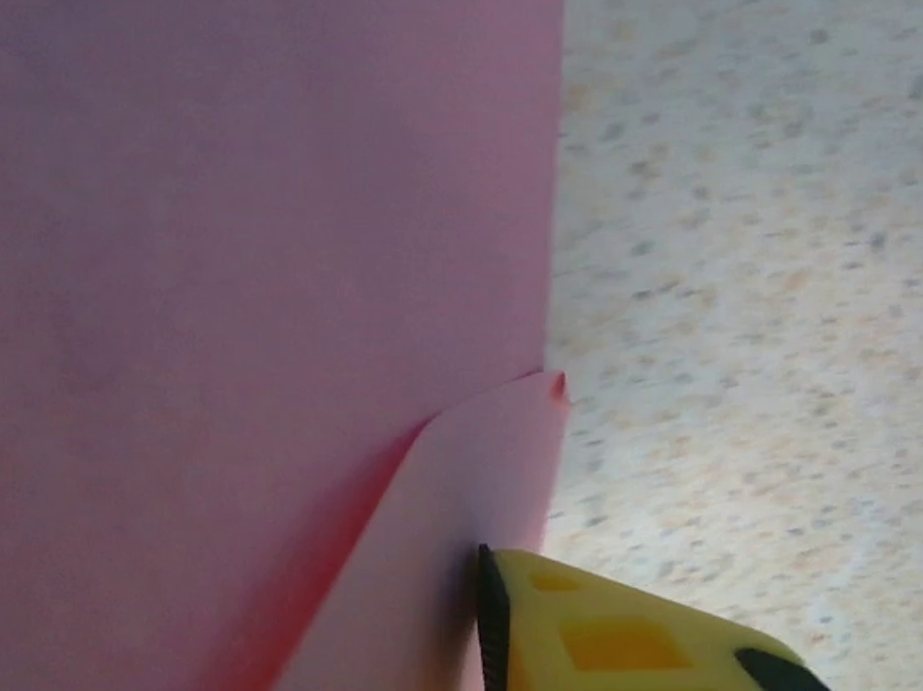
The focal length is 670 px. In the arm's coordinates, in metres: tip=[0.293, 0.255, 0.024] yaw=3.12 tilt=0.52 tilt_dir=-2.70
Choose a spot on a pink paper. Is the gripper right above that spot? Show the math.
Pink paper: pixel (400, 574)
Where the gripper would land: (425, 564)
Error right in the image ≈ -0.004 m
Error up in the image ≈ 0.000 m
Image right, in the arm's axes = (cos(yaw), sin(yaw)) = (cos(3.12), sin(3.12)) = (-1.000, 0.022)
Image up, in the arm's axes = (-sin(yaw), cos(yaw)) = (-0.022, -1.000)
Move = error right · image right + error up · image up = -0.004 · (-1.000, 0.022) + 0.000 · (-0.022, -1.000) = (0.004, 0.000) m
Target = tip + move = (0.293, 0.255) + (0.004, 0.000) = (0.297, 0.255) m
Distance to move = √(0.004² + 0.000²) = 0.004 m
Lined up (within 0.02 m)? 0.004 < 0.02, so yes
